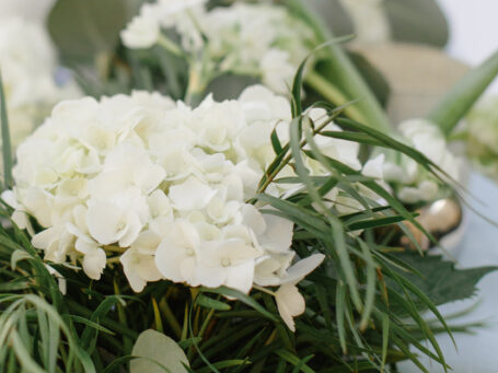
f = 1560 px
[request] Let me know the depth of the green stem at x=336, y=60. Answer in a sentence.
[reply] Its depth is about 85.9cm.
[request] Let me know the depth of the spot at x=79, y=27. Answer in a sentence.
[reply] Its depth is about 92.1cm.
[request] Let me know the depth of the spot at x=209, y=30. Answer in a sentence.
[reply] Its depth is about 84.7cm.
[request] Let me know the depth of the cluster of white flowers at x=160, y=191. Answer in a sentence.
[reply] Its depth is about 65.4cm.
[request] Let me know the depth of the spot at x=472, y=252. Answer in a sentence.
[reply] Its depth is about 88.9cm.
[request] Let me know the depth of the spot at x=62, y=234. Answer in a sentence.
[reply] Its depth is about 65.7cm.
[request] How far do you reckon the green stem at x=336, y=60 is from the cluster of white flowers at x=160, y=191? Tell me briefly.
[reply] Roughly 23.3cm in a straight line.
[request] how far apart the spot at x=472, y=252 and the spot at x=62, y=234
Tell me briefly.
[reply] About 32.2cm, straight-line.
